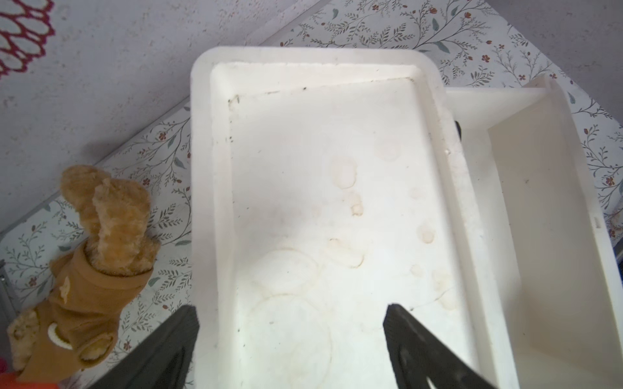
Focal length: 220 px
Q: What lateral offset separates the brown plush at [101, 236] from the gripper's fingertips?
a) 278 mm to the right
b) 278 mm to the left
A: b
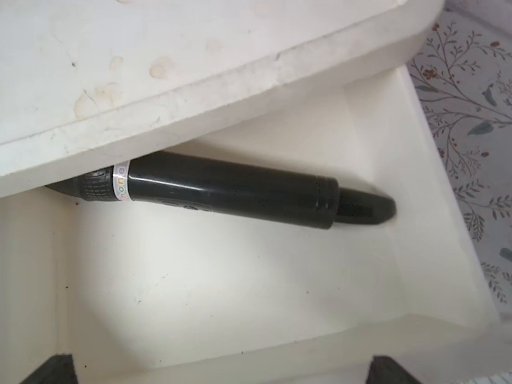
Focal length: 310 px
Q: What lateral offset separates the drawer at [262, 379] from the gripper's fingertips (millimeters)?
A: 18 mm to the right
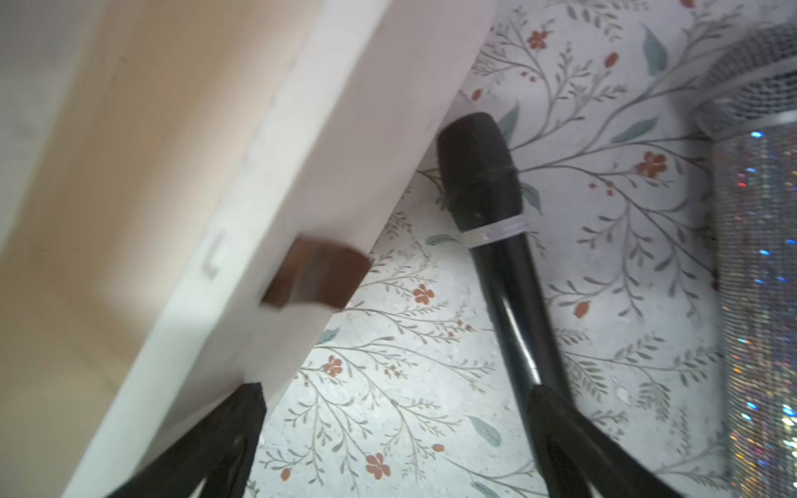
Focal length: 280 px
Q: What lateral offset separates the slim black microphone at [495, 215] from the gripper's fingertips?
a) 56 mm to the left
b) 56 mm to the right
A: b
